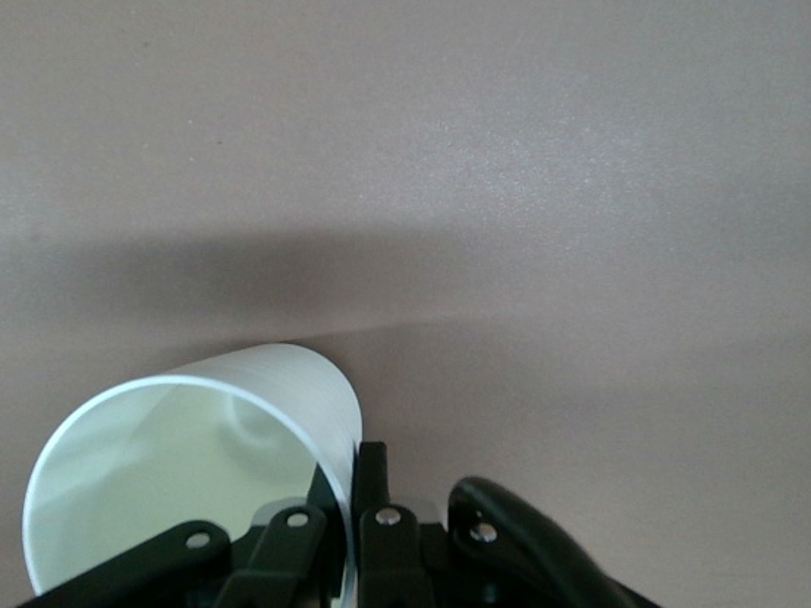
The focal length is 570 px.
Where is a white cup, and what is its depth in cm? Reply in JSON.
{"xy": [222, 437], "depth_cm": 20.2}
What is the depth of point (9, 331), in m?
0.203
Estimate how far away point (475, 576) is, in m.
0.104
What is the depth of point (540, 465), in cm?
20.3
